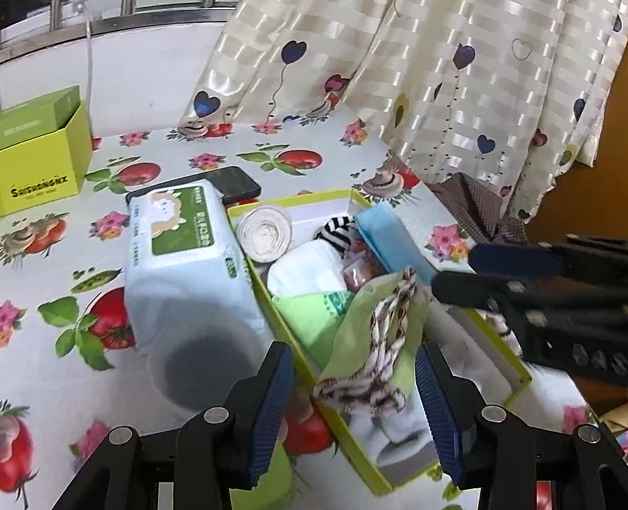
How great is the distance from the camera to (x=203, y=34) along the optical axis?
17.45 inches

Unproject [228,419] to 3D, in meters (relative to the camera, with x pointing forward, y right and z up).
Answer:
(0.076, -0.023, -0.041)

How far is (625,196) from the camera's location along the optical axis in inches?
23.15

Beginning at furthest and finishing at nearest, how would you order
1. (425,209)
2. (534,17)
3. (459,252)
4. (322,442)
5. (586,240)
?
(534,17) > (425,209) > (459,252) > (322,442) > (586,240)

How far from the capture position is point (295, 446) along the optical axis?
0.643ft

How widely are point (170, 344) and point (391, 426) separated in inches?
5.44

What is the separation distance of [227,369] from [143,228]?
0.135 m

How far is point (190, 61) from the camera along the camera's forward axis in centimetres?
46.8

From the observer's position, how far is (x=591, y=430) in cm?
5.3

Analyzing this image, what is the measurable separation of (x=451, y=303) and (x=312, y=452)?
0.438 feet

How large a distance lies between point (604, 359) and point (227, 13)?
615 mm

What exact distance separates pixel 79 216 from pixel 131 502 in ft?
1.291

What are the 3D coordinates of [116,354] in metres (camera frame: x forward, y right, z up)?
(0.223, -0.158, -0.076)

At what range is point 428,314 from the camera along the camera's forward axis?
23.7 cm

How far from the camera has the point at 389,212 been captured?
0.280m

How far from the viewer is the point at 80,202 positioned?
0.357 m

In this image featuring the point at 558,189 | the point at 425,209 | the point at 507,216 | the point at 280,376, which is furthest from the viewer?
the point at 507,216

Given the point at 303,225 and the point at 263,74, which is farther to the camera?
the point at 263,74

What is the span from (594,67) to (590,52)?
0.039 m

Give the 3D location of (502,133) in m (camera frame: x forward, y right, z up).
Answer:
(0.676, 0.447, 0.301)

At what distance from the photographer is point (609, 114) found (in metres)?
0.577

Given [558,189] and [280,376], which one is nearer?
[280,376]

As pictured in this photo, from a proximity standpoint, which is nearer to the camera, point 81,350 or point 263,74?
point 81,350
